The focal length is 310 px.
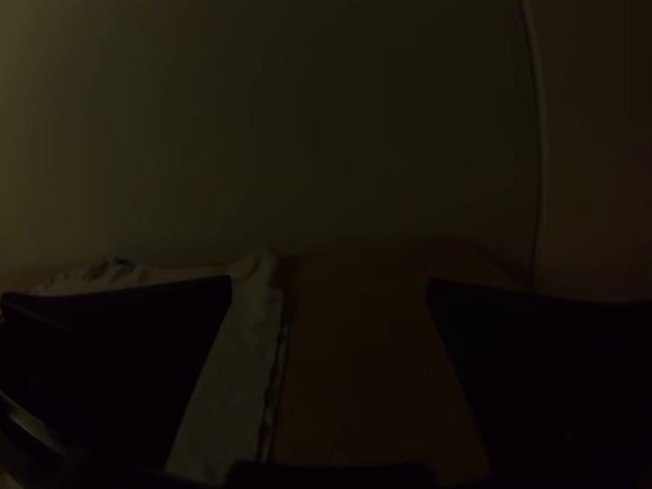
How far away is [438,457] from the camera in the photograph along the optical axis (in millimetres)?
171

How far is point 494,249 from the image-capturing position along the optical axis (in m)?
0.640

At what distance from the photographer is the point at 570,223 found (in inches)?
24.11

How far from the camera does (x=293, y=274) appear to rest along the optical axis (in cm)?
49.4

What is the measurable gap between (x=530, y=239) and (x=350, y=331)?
56.7 cm

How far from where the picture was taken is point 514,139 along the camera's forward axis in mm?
558

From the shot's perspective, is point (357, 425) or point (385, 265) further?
point (385, 265)

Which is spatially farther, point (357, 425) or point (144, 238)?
point (144, 238)

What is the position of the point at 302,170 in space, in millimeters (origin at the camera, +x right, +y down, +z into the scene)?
(-43, -135, 559)

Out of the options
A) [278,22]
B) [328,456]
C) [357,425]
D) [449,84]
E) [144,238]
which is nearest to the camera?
[328,456]

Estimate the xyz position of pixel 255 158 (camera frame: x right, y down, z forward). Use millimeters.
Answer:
(-130, -156, 548)

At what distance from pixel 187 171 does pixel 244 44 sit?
26.5cm

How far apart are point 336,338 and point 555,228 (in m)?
0.636

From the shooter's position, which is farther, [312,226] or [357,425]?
[312,226]

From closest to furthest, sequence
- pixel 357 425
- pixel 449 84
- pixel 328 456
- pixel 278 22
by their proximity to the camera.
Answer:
1. pixel 328 456
2. pixel 357 425
3. pixel 278 22
4. pixel 449 84

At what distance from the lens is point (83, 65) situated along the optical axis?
447 millimetres

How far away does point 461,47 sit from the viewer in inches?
19.17

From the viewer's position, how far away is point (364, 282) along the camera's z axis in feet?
1.445

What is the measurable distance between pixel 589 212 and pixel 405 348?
2.288 feet

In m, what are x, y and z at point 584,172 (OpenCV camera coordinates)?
(0.630, -0.152, 0.549)

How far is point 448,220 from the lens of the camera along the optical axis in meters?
0.608

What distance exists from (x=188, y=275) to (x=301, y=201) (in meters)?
0.251

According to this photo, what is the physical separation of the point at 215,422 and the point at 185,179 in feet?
1.539
